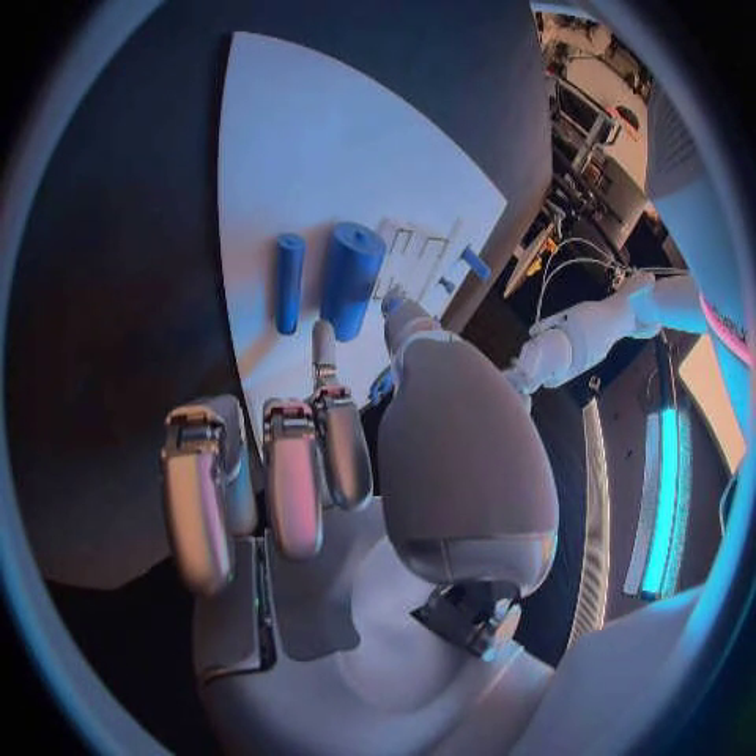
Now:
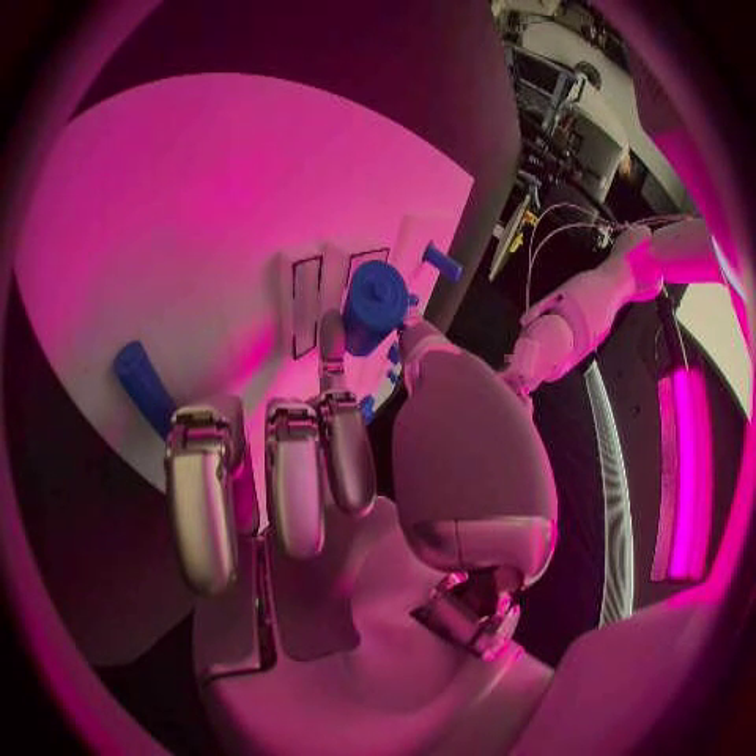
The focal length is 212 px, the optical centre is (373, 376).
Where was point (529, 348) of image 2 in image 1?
[534, 355]
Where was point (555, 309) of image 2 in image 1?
[560, 326]
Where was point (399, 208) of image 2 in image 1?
[453, 213]
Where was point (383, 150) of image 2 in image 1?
[454, 170]
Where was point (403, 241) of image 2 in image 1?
[451, 238]
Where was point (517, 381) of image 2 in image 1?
[519, 381]
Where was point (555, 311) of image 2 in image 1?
[559, 327]
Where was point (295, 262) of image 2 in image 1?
[397, 227]
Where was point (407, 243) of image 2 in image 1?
[452, 240]
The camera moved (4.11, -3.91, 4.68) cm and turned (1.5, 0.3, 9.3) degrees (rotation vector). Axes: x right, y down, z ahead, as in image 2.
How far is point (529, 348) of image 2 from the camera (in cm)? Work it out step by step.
Match in image 1: (534, 355)
Lens distortion: too large to triangulate
Estimated depth ≈ 27.4 cm
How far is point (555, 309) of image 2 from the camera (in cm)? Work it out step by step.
Match in image 1: (560, 326)
Lens distortion: too large to triangulate
Estimated depth ≈ 27.3 cm
